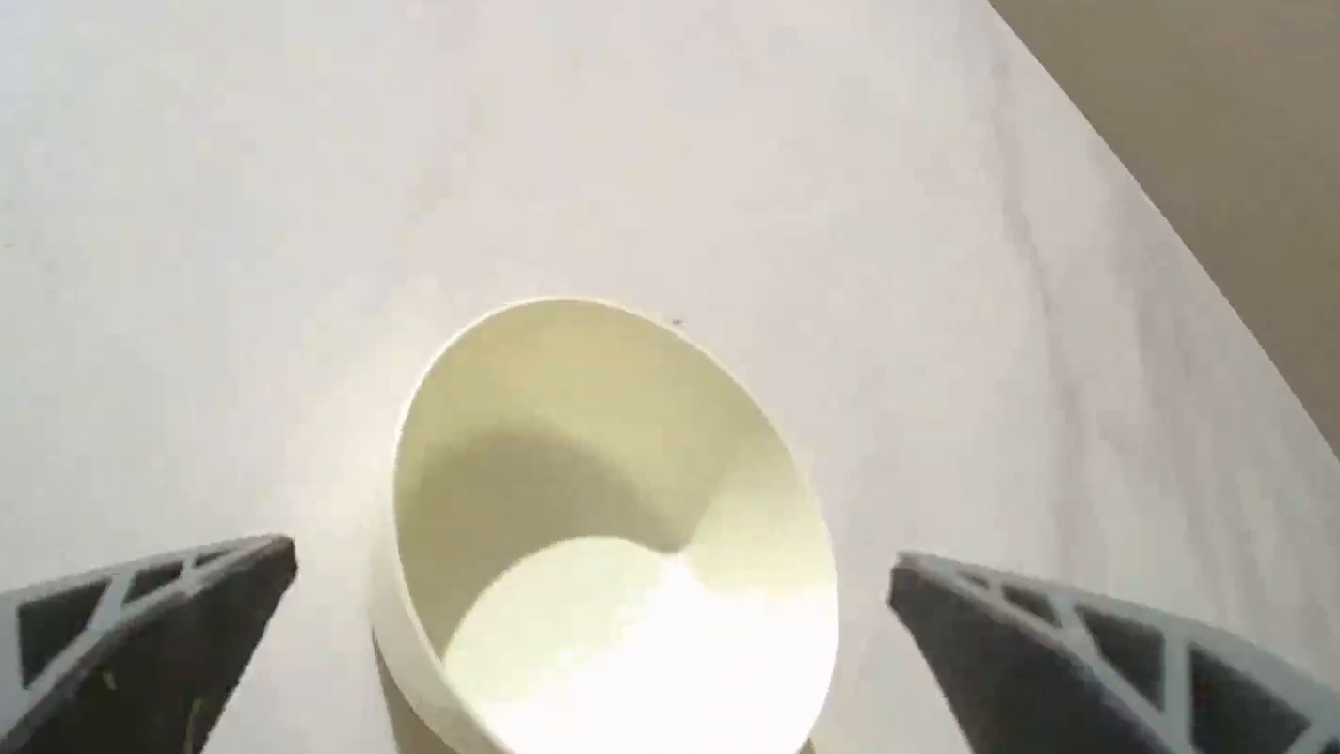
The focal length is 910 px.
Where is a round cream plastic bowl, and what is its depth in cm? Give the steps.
Position in the image: (614, 618)
Edges: (394, 531), (835, 586)
Span in the image = sqrt((835 - 394)**2 + (586 - 531)**2) = 444 px
Actual span ~ 11.0 cm
Depth = focal length * actual span / span in the image = 910 * 11.0 / 444 = 22.5 cm
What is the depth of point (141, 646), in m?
0.08
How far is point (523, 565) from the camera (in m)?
0.23
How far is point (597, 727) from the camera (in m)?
0.22
